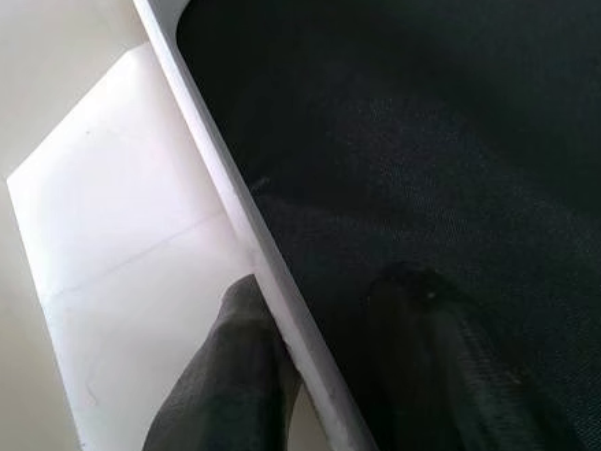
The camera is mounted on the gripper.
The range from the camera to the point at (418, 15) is 0.143 meters.
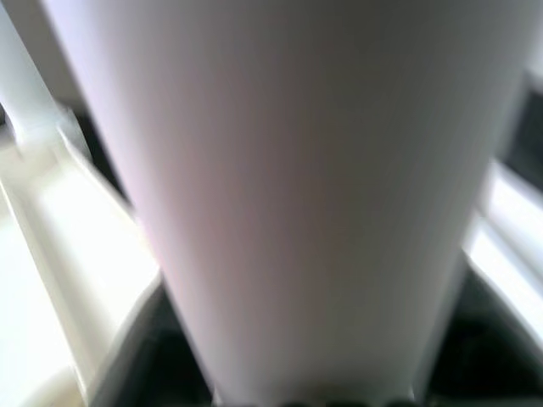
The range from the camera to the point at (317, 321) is 0.060 meters.
